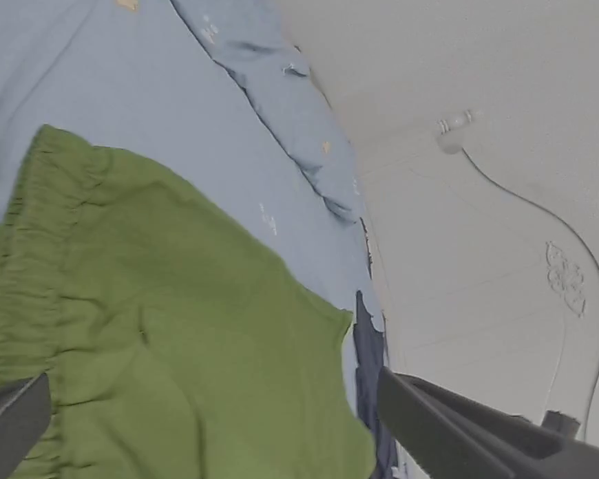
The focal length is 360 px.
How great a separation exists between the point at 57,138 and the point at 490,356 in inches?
42.84

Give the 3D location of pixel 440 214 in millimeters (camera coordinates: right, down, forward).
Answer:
(473, -77, 1194)

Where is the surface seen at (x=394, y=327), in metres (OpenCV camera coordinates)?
(0.289, 0.264, 1.088)

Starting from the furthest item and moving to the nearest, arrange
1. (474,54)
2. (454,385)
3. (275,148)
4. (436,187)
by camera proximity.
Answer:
(474,54) > (436,187) > (454,385) > (275,148)

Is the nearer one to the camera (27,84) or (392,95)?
(27,84)

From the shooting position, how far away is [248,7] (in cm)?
54.2

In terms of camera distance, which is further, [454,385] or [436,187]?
[436,187]

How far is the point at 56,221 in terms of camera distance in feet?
0.369

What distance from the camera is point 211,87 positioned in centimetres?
41.7

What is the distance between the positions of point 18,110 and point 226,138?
277 millimetres

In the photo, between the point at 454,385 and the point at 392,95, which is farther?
the point at 392,95

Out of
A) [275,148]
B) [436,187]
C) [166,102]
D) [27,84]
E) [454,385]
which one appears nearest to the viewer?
[27,84]

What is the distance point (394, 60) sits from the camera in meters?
1.655

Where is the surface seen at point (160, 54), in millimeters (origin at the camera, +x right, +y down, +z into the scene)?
(-137, -190, 316)

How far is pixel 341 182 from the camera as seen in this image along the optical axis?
838 millimetres

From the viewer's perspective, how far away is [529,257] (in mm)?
1007

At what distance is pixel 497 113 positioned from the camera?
131.1 centimetres

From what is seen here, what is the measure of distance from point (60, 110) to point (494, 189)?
1.266 metres

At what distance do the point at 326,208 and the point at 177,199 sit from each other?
67.9 centimetres

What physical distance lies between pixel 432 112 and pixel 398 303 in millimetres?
838

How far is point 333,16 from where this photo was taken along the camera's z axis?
1.425m

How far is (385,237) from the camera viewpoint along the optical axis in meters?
1.245

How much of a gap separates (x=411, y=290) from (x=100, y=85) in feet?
3.488
